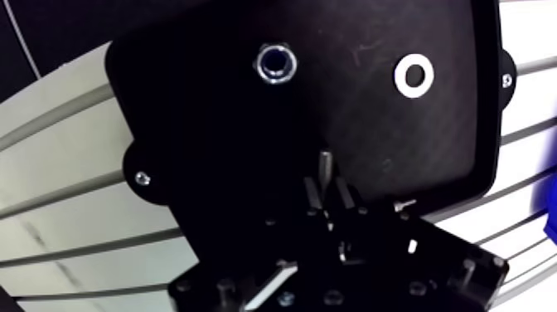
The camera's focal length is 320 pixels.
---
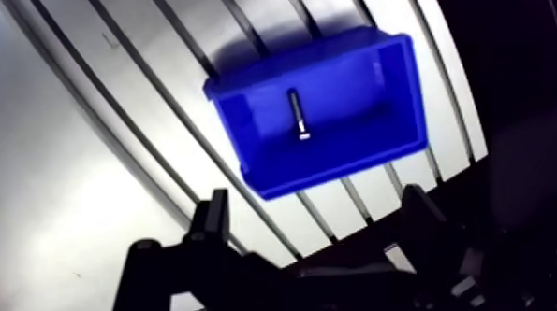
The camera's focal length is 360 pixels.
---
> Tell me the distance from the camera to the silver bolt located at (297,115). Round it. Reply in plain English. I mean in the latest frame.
13 in.
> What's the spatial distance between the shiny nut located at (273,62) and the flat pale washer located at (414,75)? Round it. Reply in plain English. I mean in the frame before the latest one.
My estimate is 3 in.
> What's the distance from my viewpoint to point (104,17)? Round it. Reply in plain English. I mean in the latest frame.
11 in from the camera.
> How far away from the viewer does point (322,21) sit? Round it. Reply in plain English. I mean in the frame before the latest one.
Roughly 5 in from the viewpoint.
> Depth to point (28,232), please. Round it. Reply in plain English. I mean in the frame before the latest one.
About 8 in from the camera.
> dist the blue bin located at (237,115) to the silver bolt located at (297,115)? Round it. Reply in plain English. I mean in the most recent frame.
Best guess: 2 in.
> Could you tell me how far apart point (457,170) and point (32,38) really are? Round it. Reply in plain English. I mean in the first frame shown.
Somewhere around 11 in.
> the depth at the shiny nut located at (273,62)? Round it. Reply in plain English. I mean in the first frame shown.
6 in.
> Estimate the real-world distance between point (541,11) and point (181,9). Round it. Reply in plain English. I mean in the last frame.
60 in
